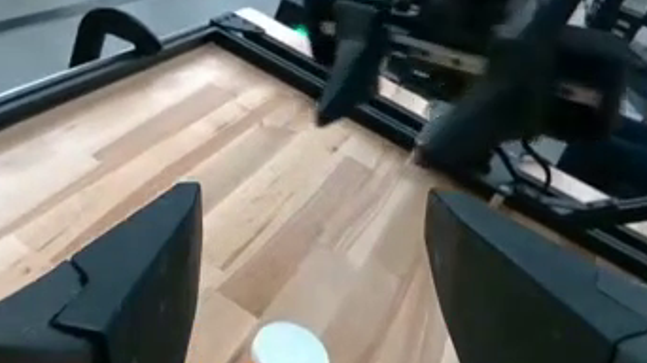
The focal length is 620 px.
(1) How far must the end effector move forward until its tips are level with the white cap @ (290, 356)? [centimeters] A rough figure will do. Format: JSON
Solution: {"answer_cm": 18}
